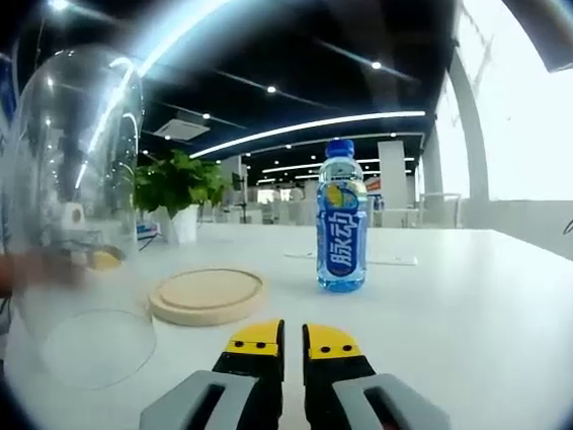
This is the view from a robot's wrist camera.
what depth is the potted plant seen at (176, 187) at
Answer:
60.3 cm
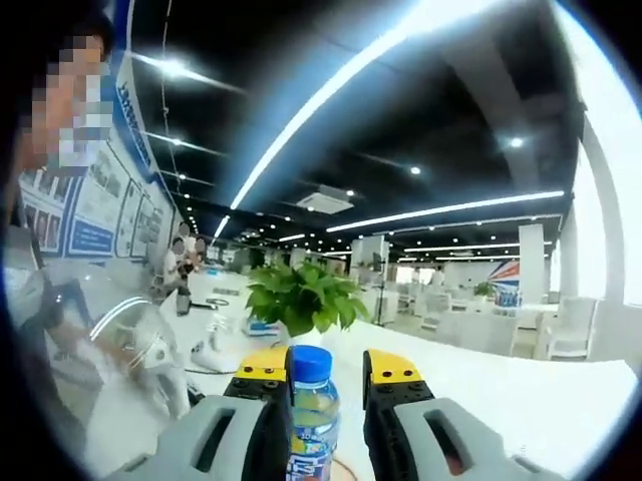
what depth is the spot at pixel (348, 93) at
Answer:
183.6 cm
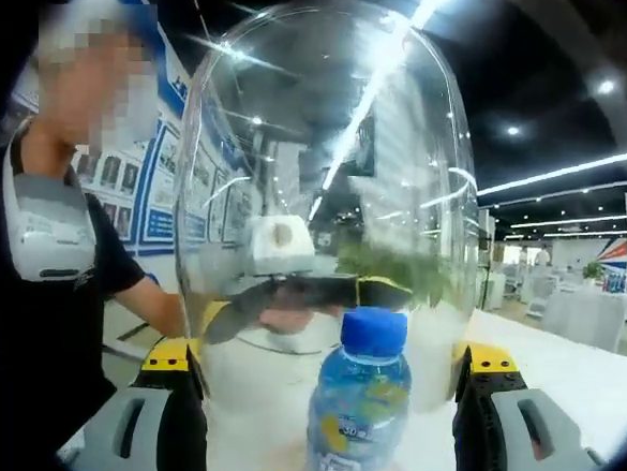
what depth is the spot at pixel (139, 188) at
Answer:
151.8 cm
